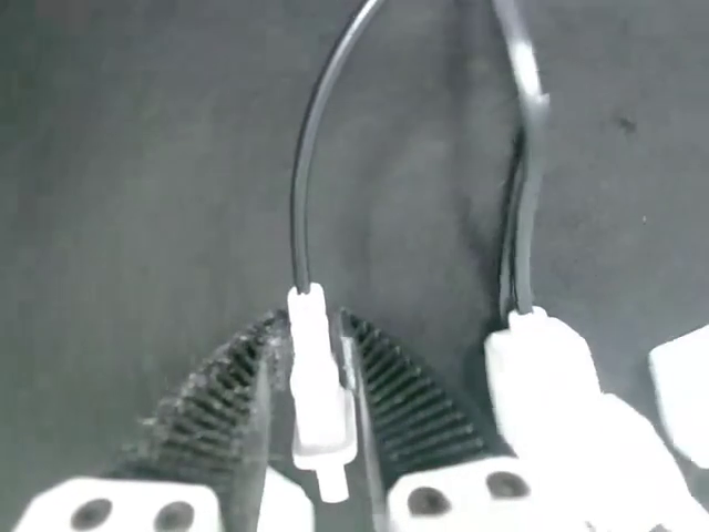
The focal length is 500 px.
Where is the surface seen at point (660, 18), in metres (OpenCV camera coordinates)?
(0.096, -0.074, 0.154)

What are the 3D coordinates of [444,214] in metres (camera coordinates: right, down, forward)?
(0.031, -0.014, 0.161)

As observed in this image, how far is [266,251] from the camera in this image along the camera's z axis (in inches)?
6.02

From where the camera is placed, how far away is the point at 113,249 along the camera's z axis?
0.473 feet

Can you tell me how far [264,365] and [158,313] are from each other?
0.058 m

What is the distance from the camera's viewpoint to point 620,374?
0.643 ft

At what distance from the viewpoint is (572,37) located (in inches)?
5.92

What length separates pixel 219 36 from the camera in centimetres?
13.2

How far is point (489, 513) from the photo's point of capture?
73 mm

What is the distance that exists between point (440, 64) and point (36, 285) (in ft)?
0.431

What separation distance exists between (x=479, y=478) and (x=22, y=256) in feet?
0.430

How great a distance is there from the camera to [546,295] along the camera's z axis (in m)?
0.178

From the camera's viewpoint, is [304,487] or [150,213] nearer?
[150,213]

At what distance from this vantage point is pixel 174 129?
5.40 inches

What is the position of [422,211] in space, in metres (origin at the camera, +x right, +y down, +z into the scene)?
(0.024, -0.015, 0.159)

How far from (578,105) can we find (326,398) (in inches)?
4.64

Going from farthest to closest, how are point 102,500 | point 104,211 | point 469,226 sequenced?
point 469,226
point 104,211
point 102,500

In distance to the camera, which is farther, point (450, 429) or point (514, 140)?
point (514, 140)

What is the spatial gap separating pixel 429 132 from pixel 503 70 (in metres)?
0.028

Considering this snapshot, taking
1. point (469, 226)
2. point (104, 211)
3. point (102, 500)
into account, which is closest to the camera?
point (102, 500)

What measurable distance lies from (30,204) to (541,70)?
0.151 metres

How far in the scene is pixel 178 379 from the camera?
0.160m

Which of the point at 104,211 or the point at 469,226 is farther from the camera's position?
the point at 469,226
